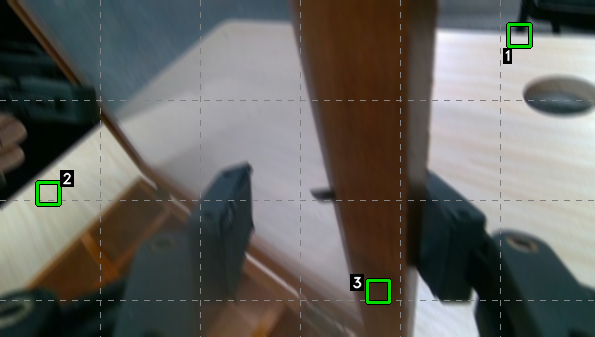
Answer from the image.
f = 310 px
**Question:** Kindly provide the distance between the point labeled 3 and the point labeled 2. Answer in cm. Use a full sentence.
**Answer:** distance from the point labeled 3 to the point labeled 2 is roughly 49.3 cm

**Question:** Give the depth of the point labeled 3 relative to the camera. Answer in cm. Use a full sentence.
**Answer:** The scene depth at the point labeled 3 is 8.1 cm.

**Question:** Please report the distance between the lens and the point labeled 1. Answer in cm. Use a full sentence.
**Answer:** From where the picture was taken, the point labeled 1 is about 31.0 cm away.

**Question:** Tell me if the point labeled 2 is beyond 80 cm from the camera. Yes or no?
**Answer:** no

